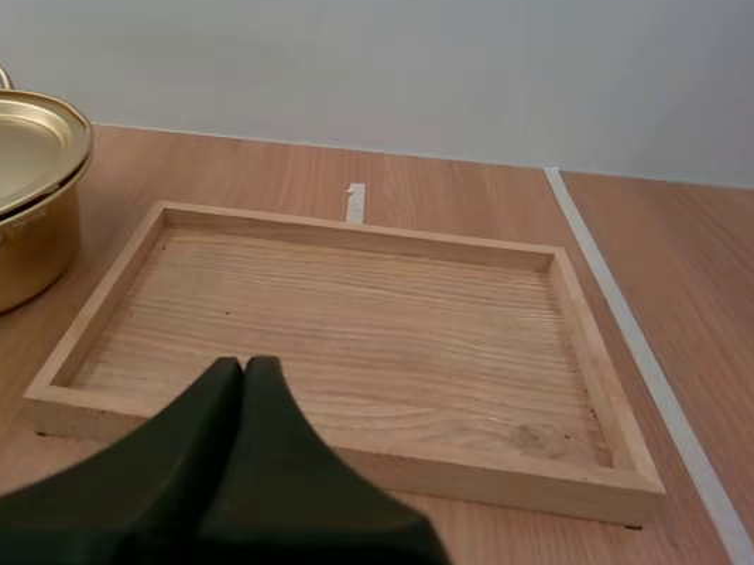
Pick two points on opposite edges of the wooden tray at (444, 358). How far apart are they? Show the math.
Actual span ≈ 25.9 cm
Edge pixels: (81, 310), (621, 390)
Span in the image = √((621 − 81)² + (390 − 310)²) = 546 px
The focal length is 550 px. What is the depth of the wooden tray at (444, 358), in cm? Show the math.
Distance = focal length × actual span ÷ span in the image = 550 × 25.9 ÷ 546 = 26.1 cm
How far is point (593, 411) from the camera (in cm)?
25.5
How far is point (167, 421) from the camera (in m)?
0.083
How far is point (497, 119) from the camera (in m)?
0.451
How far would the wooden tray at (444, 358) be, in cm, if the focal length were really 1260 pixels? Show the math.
Distance = focal length × actual span ÷ span in the image = 1260 × 25.9 ÷ 546 = 59.8 cm
